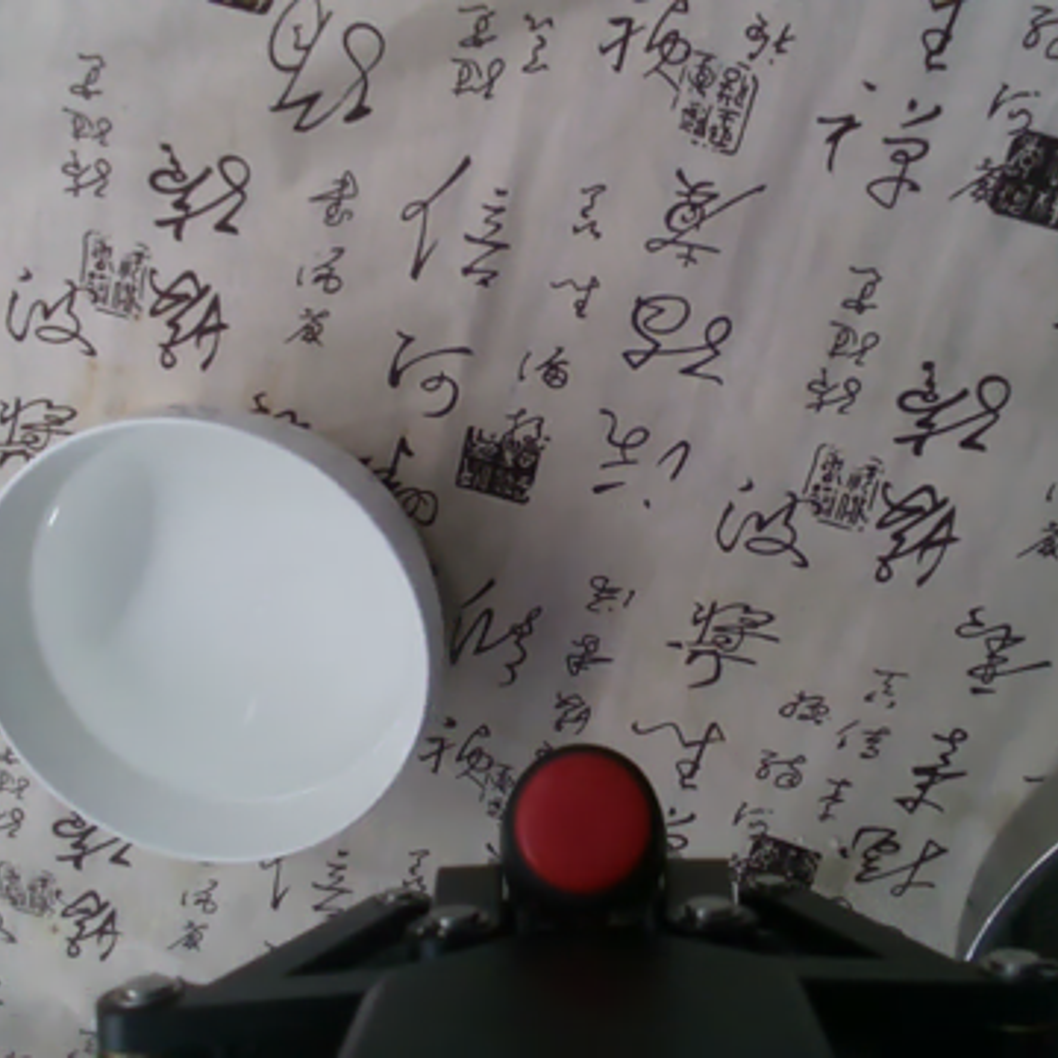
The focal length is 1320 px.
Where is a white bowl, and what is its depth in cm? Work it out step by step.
Location: (201, 601)
Edges: (202, 418), (202, 859)
Size in pixels = 859 - 418 = 441 px
Actual size ≈ 18.2 cm
Depth = focal length · actual size / size in pixels = 1320 · 18.2 / 441 = 54.5 cm
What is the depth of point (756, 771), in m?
0.57
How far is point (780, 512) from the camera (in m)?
0.53
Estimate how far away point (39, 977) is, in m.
0.66
